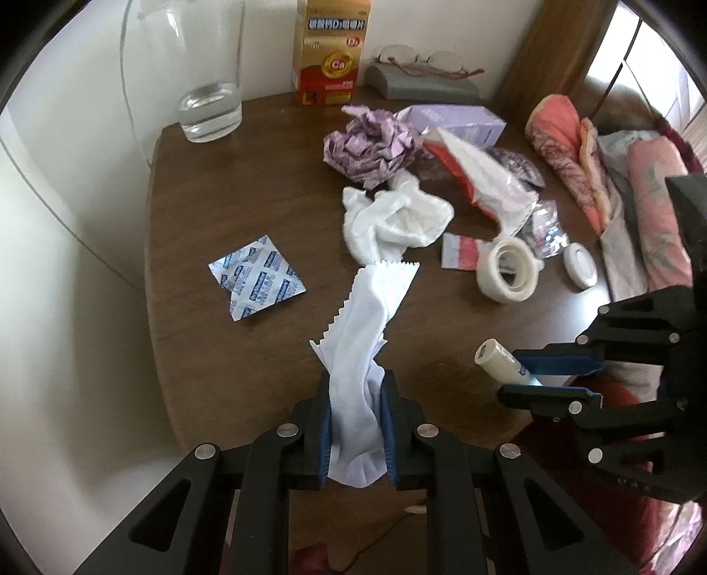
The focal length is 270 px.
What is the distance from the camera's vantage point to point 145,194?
261 millimetres

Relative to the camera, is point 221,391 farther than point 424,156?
No

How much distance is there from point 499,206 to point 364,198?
97 millimetres

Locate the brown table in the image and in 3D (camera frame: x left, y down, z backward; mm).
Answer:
(248, 176), at (83, -100, -181)

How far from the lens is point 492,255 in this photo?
15.9cm

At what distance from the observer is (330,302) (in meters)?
0.157

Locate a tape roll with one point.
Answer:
[507,270]

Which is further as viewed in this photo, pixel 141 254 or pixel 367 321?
pixel 141 254

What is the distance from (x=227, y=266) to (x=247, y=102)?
8.61 inches

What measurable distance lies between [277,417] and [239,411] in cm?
2.1

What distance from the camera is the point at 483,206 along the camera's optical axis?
0.590ft

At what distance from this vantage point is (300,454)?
0.069 metres

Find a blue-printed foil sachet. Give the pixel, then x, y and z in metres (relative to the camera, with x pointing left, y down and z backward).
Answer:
(254, 276), at (0.056, -0.017, -0.142)

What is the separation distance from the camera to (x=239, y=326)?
144mm

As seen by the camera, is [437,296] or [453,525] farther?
[437,296]

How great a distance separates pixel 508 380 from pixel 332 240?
0.138 meters

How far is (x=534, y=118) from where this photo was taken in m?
0.246

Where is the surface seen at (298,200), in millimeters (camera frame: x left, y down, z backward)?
(40, -75, -179)

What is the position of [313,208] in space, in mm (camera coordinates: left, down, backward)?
(29, -68, -178)

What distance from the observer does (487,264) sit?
0.161 meters

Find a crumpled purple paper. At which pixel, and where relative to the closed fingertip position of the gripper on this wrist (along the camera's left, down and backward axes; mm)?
(366, 146), offset (-8, -142, -29)

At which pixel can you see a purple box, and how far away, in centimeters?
(459, 121), 19.5 centimeters

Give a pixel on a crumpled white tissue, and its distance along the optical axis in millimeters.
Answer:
[393, 220], 156 millimeters
